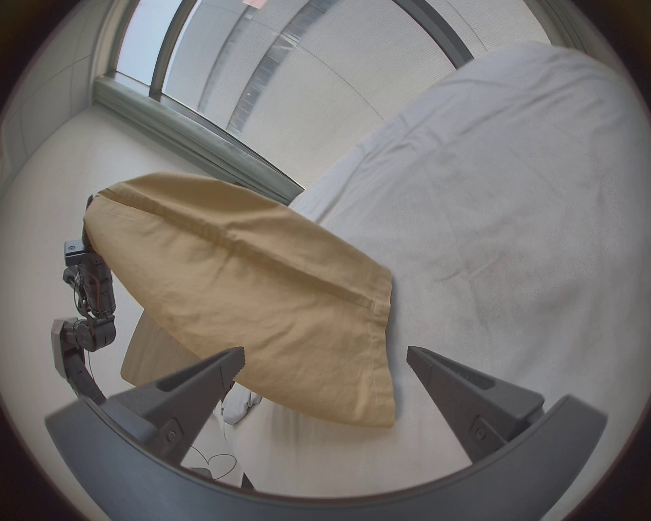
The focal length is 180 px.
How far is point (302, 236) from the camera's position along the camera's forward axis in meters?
0.210

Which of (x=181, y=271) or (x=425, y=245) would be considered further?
(x=425, y=245)

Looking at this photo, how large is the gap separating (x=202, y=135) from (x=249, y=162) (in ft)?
1.369

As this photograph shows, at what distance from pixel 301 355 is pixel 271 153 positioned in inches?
59.27

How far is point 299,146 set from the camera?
1157 mm

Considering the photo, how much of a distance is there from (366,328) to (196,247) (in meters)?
0.207

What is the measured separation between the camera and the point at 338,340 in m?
0.173

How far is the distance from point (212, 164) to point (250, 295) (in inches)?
58.42

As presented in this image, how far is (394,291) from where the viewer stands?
246mm

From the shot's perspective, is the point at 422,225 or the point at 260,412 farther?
the point at 260,412

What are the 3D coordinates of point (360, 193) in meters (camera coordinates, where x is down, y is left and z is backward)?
(-0.198, -0.101, -0.494)

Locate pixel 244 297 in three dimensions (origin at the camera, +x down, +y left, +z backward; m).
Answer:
(0.031, 0.070, -0.142)

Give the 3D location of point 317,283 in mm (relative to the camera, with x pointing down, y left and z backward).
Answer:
(25, 9, -195)

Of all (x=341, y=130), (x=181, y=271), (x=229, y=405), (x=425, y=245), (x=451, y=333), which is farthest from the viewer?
(x=341, y=130)

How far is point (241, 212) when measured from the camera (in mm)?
185

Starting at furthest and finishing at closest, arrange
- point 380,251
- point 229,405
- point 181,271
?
1. point 229,405
2. point 380,251
3. point 181,271

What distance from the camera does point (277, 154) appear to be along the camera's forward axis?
1.239 meters

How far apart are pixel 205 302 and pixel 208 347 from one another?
40 millimetres

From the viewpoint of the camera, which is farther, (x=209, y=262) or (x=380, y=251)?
(x=380, y=251)

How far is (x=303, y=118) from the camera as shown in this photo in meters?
0.997

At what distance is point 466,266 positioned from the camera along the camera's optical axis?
0.574 ft

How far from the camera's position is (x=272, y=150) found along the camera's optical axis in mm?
1224

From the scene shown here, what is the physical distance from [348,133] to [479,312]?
127.6 centimetres
